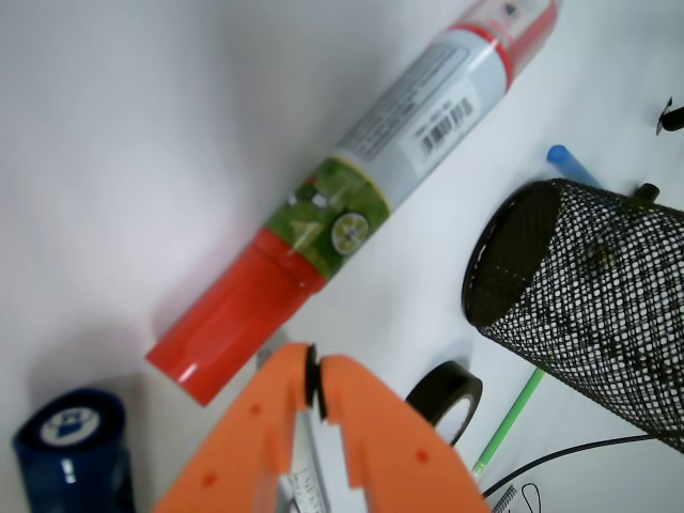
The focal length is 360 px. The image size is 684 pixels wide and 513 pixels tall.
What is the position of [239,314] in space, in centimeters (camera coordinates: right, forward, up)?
(-2.3, 7.3, -1.0)

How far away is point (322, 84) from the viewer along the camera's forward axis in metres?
0.080

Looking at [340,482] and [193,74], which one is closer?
[193,74]

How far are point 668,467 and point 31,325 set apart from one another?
0.831m

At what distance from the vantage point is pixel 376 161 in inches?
3.02

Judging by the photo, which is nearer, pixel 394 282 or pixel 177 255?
pixel 177 255

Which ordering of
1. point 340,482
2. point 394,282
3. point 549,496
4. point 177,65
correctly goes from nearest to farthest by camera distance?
point 177,65 → point 394,282 → point 340,482 → point 549,496

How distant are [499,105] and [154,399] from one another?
0.137 m

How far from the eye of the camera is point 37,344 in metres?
0.064

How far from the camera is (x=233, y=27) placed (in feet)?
0.210

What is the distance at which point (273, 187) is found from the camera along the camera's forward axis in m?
0.082

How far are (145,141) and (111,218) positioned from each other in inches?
0.58

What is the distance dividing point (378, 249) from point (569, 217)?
0.088 metres

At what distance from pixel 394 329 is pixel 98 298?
102mm

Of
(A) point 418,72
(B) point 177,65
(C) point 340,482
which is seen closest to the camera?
(B) point 177,65

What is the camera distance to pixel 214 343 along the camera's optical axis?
7.2 cm

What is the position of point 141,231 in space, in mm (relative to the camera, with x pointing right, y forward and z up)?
(-40, 68, 6)

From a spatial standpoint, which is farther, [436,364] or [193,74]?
[436,364]

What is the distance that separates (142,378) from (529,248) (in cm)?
14.4

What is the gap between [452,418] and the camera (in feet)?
0.651

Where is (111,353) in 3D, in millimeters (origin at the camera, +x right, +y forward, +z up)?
(-49, 74, -18)

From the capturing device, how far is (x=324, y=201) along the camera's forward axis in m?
0.074

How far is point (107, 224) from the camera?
64 millimetres
